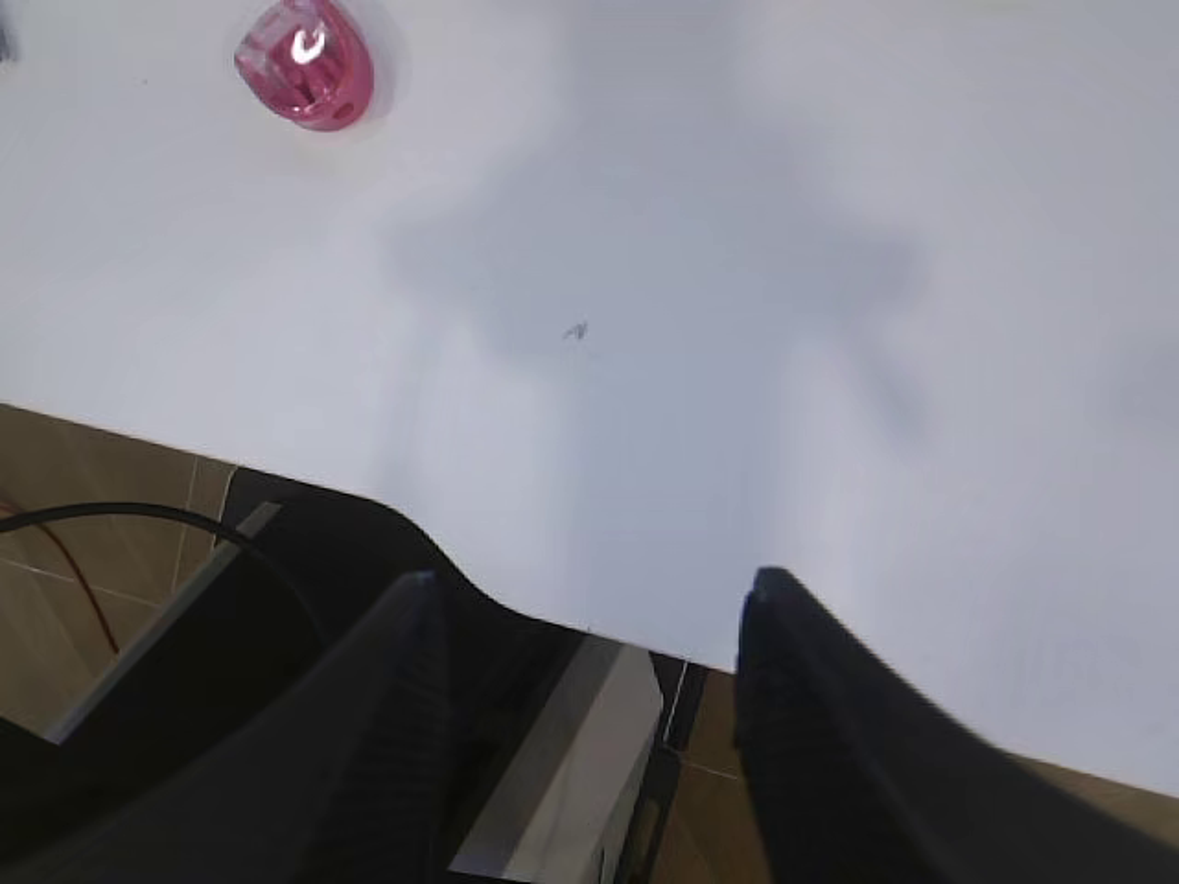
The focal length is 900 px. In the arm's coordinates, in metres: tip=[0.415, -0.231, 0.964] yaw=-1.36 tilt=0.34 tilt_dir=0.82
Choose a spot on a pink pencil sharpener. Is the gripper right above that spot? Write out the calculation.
Pink pencil sharpener: at (304, 63)
Where the gripper would land: (680, 403)
Offset right in the picture ≈ -0.118 m
Offset up in the picture ≈ 0.106 m
Picture right, in the arm's axes = (cos(yaw), sin(yaw)) = (cos(-1.36), sin(-1.36)) = (0.209, -0.978)
Picture up, in the arm's axes = (-sin(yaw), cos(yaw)) = (0.978, 0.209)
Move = offset right · picture right + offset up · picture up = -0.118 · (0.209, -0.978) + 0.106 · (0.978, 0.209) = (0.079, 0.138) m
Goal = tip + move = (0.415, -0.231) + (0.079, 0.138) = (0.494, -0.093) m
Distance to move = √(0.079² + 0.138²) = 0.159 m
Lined up (within 0.02 m)? 0.159 ≥ 0.02, so no
